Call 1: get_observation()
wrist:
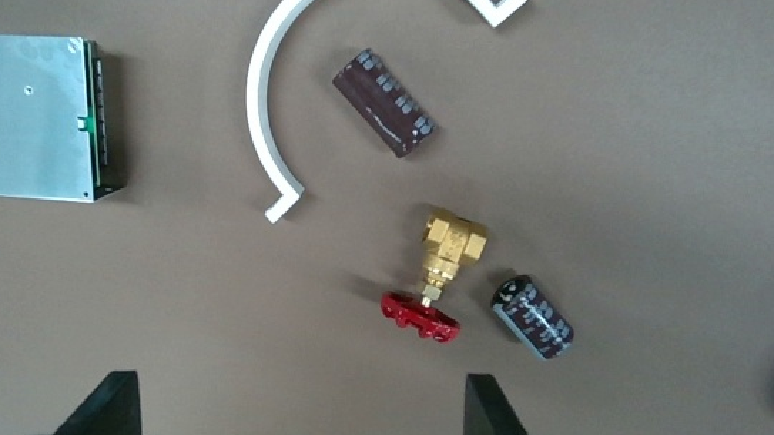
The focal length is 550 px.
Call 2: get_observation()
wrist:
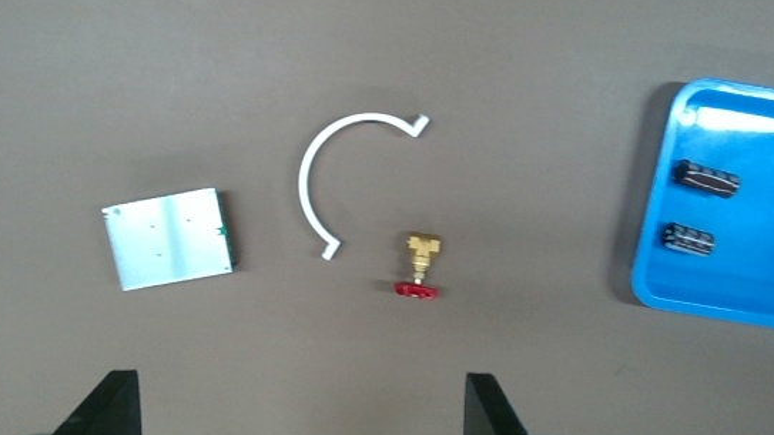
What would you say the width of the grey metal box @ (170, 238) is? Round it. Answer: 13 centimetres
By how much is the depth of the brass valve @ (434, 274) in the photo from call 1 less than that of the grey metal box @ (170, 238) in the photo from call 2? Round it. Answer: 29 centimetres
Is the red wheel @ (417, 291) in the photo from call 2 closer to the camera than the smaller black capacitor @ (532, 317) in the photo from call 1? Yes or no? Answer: no
